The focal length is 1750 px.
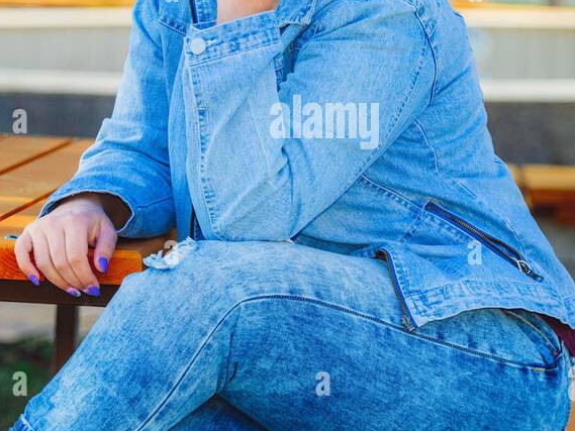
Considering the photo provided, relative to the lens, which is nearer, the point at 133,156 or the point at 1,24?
the point at 133,156

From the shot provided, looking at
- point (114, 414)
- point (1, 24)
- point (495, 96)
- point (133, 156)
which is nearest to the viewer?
point (114, 414)

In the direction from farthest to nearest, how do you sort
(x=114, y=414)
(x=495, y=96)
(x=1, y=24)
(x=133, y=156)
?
1. (x=1, y=24)
2. (x=495, y=96)
3. (x=133, y=156)
4. (x=114, y=414)

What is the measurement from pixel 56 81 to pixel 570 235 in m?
1.72

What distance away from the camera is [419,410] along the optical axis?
2464mm

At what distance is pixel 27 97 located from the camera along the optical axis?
562 cm

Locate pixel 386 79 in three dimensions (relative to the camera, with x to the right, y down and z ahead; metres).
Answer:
(0.15, -0.20, 2.61)

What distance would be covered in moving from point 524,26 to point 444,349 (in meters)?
6.78

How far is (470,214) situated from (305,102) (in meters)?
0.33

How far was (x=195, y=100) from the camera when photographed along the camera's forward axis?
258 cm

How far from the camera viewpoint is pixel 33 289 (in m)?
2.81

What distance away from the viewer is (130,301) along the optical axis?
2.44m

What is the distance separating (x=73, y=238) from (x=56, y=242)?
0.09 ft

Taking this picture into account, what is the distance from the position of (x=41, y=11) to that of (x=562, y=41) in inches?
107

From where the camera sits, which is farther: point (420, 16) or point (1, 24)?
point (1, 24)

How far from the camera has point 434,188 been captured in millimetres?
2697

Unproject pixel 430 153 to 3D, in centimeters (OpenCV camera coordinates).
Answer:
(22, -10, 270)

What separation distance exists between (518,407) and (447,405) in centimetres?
12

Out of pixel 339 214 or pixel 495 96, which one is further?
pixel 495 96

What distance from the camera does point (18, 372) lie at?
16.3 ft

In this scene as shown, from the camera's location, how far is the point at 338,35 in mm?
2639

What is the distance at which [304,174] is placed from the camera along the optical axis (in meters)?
2.55

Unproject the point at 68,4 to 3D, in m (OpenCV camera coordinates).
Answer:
(-1.32, -1.27, 10.54)
